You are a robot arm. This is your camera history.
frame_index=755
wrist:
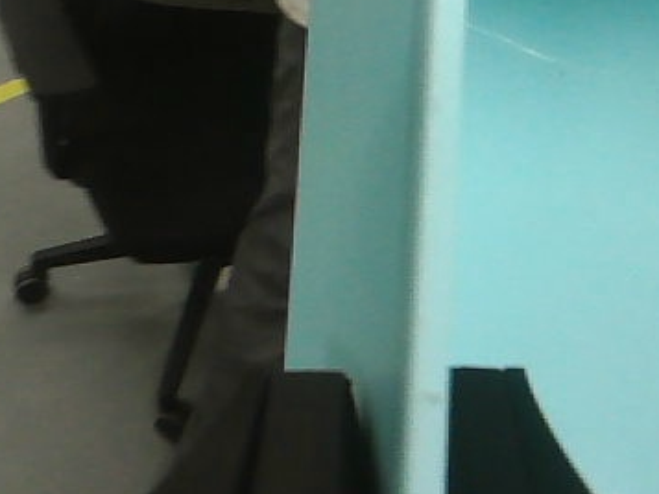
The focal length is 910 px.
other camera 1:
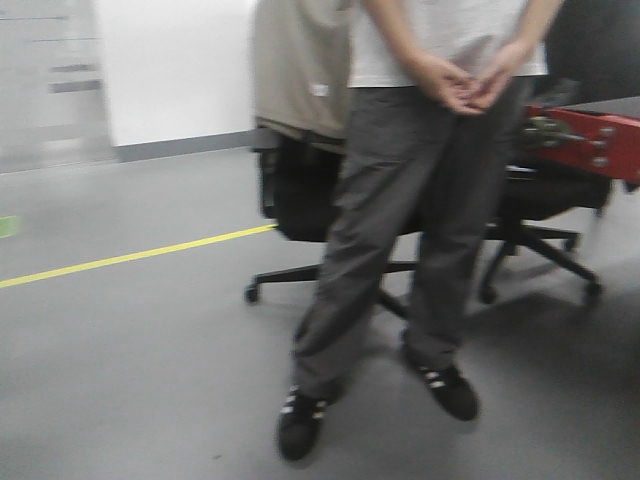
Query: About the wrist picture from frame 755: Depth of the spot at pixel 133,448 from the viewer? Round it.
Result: around 147 centimetres
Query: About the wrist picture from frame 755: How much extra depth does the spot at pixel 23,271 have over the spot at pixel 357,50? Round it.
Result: around 150 centimetres
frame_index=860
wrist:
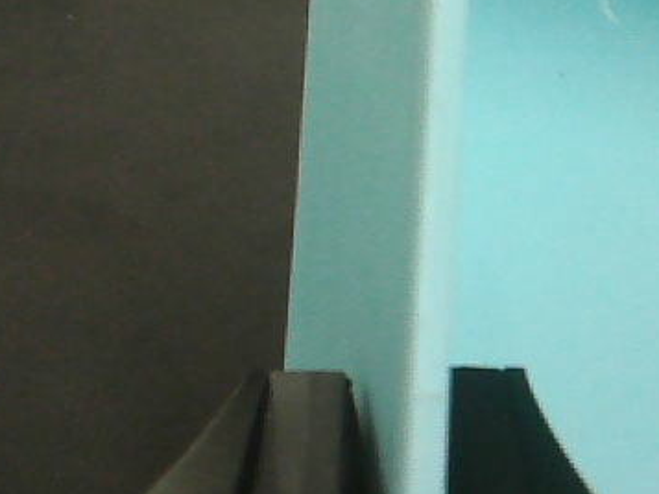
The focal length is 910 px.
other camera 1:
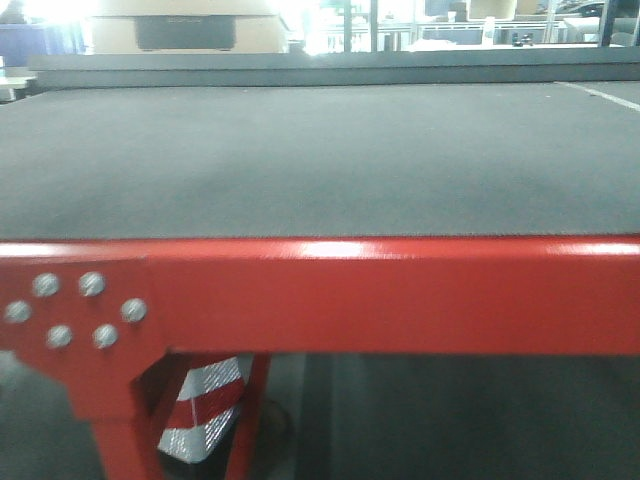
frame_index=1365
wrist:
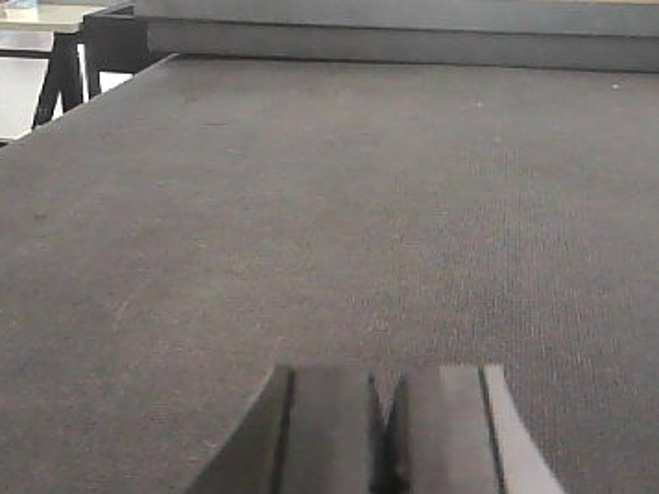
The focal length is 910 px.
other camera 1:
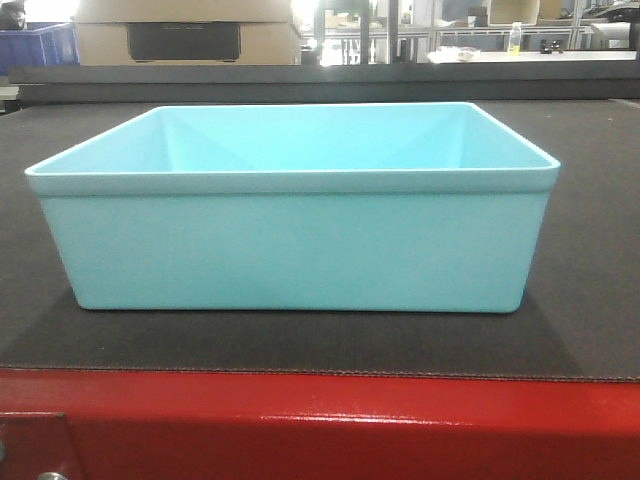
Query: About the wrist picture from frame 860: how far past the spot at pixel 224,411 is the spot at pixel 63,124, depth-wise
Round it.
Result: around 61 centimetres
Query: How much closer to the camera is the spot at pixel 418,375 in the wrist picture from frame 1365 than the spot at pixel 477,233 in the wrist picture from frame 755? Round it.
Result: 12 centimetres
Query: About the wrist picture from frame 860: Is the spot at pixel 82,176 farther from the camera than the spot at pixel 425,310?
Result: yes
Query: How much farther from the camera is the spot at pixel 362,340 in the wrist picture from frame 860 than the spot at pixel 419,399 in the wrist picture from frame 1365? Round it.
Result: 3 centimetres
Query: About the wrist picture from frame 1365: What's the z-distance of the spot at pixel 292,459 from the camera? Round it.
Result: around 9 centimetres
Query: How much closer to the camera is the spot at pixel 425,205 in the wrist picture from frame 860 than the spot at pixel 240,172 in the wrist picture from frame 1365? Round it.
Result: 61 centimetres
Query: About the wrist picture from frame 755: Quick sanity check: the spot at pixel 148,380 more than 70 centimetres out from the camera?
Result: yes
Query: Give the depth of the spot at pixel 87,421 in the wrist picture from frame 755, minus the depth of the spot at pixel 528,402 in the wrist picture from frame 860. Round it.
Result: 140 centimetres
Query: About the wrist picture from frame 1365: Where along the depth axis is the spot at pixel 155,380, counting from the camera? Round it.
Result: around 43 centimetres
